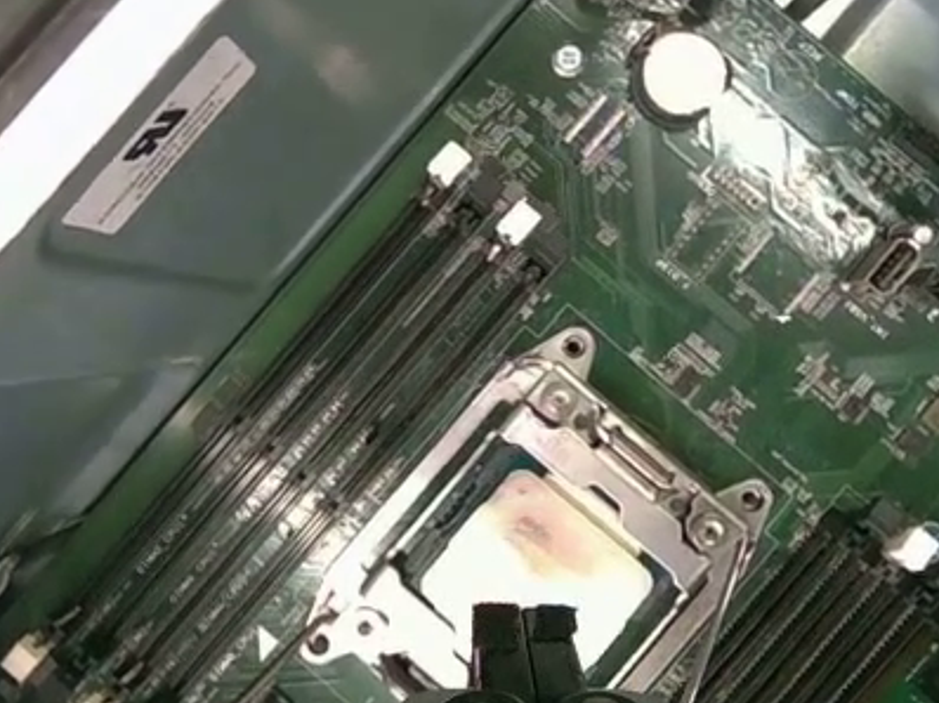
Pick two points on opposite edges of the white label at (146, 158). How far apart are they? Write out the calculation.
True span ~ 3.0 cm
Opposite edges: (86, 229), (240, 50)
Span in the image = sqrt((240 - 86)**2 + (229 - 50)**2) = 236 px
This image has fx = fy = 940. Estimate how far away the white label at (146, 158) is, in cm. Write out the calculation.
Distance from the camera = focal length * true span / span in the image = 940 * 3.0 / 236 = 11.9 cm
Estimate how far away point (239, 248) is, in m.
0.183
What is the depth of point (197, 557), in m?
0.224
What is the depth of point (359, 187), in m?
0.225
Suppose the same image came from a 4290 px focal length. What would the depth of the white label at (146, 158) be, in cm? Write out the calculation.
Distance from the camera = focal length * true span / span in the image = 4290 * 3.0 / 236 = 54.5 cm
